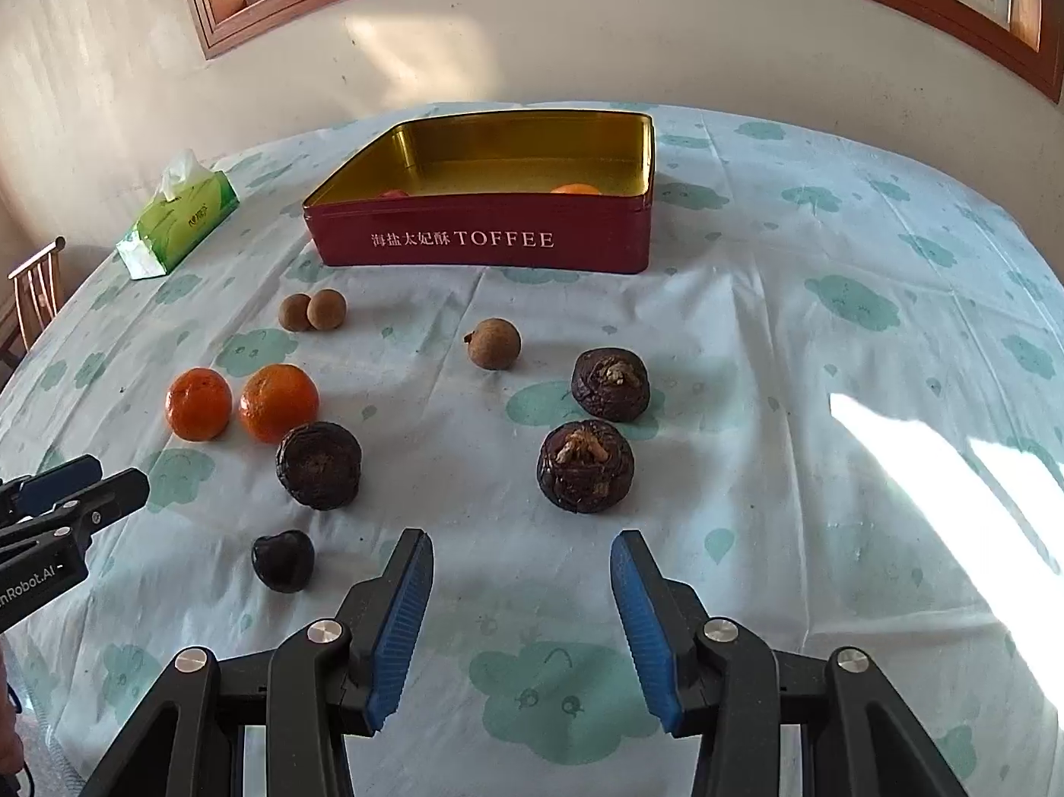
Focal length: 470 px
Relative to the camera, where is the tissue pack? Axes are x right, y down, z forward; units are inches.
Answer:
(-14.4, -7.7, 13.9)
